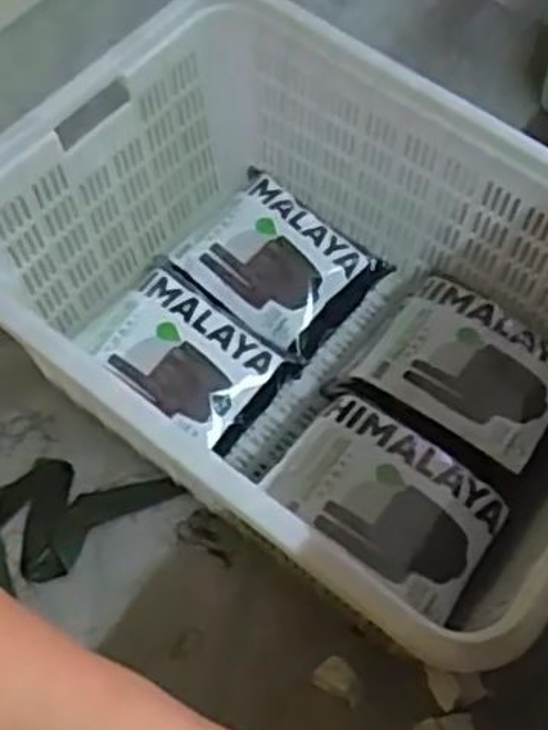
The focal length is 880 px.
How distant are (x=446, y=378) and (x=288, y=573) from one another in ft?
1.116

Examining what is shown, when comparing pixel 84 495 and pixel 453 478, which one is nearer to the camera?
pixel 453 478

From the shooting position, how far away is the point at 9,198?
109.8 centimetres

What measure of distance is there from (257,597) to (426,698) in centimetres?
25.7

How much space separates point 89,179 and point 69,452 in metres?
0.386

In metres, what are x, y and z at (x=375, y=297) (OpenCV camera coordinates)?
(0.163, -0.108, 1.406)

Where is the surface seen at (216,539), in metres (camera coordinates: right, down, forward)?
(-0.078, 0.240, 1.240)

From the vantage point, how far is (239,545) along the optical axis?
123.7cm

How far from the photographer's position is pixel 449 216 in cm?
124.8

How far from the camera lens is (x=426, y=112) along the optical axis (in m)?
1.140

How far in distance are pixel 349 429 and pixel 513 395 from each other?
24.9 centimetres

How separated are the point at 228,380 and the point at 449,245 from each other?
0.380 m

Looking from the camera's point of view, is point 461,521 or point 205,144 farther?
point 205,144

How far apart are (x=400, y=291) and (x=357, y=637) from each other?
52.9cm

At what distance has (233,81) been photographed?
1274mm

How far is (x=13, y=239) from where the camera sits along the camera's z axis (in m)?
1.145

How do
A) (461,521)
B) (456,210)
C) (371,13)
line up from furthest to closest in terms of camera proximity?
(371,13), (456,210), (461,521)

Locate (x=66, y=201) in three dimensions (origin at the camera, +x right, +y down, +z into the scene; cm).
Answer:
(-27.8, -22.1, 119.9)

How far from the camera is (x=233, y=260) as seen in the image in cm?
138.1

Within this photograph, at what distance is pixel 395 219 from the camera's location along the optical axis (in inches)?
52.40

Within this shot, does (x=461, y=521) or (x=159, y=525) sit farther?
(x=159, y=525)

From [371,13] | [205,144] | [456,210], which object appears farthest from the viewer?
[371,13]

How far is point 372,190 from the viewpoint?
4.330ft
